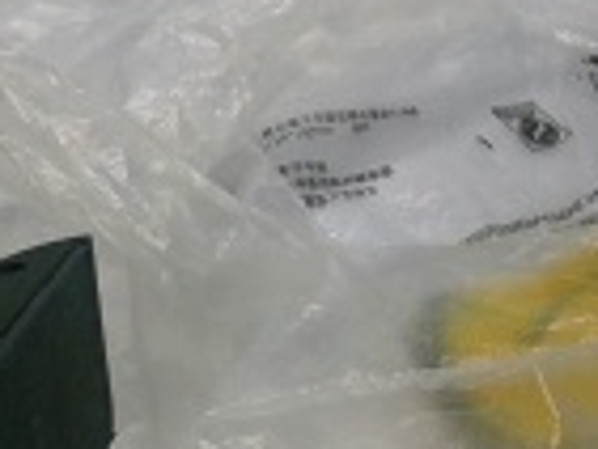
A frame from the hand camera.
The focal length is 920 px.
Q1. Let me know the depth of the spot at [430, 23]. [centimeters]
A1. Roughly 28.3 cm.

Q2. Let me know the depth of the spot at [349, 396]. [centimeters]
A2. Roughly 19.0 cm.

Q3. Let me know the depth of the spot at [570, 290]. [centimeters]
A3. Roughly 20.3 cm.

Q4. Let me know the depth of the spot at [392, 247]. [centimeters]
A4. Roughly 22.6 cm.

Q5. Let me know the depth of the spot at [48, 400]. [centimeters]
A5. Roughly 9.1 cm.

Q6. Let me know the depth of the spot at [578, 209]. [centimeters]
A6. Roughly 25.0 cm.

